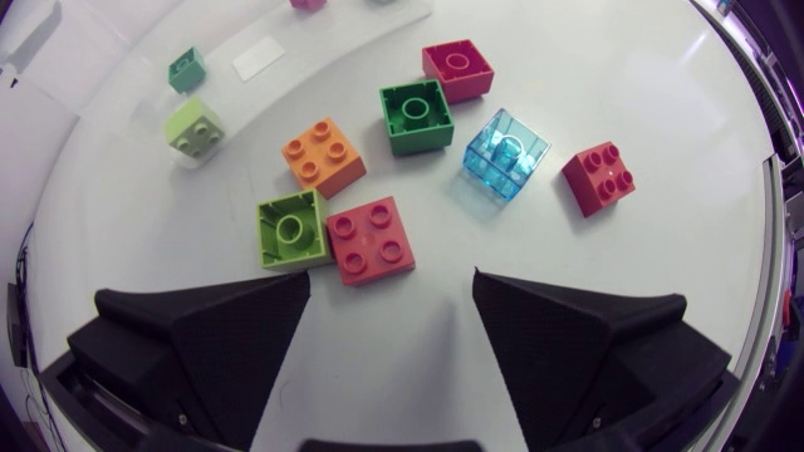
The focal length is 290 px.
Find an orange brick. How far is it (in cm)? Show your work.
Position in the image: (324, 155)
Opposite edges: (296, 179), (349, 143)
Size in the image = sqrt((349 - 296)**2 + (179 - 143)**2) = 64 px
Real size ~ 3.1 cm
Depth = focal length * real size / size in the image = 290 * 3.1 / 64 = 14.0 cm
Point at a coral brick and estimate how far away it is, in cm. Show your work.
Position in the image: (371, 239)
Opposite edges: (334, 255), (405, 231)
Size in the image = sqrt((405 - 334)**2 + (255 - 231)**2) = 75 px
Real size ~ 3.1 cm
Depth = focal length * real size / size in the image = 290 * 3.1 / 75 = 12.0 cm
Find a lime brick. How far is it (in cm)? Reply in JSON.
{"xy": [292, 229], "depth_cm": 13.0}
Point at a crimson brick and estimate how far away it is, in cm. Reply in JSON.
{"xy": [459, 68], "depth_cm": 14.2}
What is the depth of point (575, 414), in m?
0.038
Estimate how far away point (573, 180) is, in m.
0.132
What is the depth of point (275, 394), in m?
0.116
